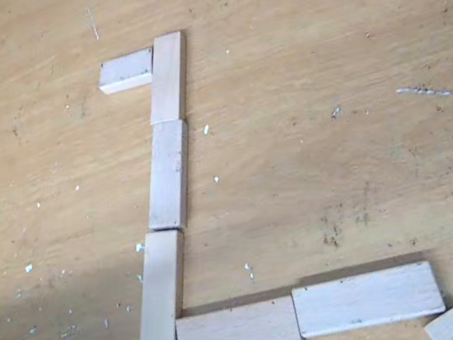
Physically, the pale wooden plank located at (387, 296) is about 87 mm in length.
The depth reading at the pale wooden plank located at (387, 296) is 296 mm.
